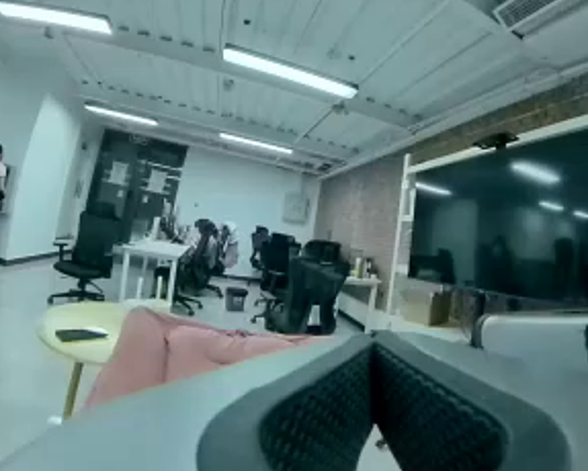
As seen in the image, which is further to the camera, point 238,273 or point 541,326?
point 238,273

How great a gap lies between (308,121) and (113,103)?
303.8 centimetres

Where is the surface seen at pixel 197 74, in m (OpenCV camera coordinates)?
(-1.247, -1.909, 3.497)

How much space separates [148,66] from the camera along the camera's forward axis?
3.44 metres

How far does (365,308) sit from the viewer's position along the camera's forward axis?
12.590 ft

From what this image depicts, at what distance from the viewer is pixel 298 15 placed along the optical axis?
2.13 meters

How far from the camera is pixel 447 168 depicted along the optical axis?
167.0cm

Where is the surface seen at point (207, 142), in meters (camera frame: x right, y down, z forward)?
(-1.509, -1.555, 5.195)

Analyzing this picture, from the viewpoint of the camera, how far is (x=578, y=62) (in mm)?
1316

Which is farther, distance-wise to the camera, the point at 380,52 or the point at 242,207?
the point at 242,207

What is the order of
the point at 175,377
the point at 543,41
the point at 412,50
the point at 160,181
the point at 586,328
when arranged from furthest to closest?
1. the point at 160,181
2. the point at 412,50
3. the point at 543,41
4. the point at 175,377
5. the point at 586,328

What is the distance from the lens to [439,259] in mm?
1642

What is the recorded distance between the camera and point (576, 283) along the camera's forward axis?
84.6cm

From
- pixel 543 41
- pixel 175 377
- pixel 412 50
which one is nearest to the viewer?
pixel 175 377

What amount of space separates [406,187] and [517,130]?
1.08m

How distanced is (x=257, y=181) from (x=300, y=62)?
2.72 m

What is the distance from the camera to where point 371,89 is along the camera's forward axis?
302.0 cm

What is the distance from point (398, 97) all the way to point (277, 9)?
5.399ft

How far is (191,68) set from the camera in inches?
132.69

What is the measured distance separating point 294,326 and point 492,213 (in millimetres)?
1593

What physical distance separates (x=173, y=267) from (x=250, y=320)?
45.26 inches

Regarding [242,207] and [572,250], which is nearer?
[572,250]

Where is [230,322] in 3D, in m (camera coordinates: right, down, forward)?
(-0.749, 1.013, 3.667)
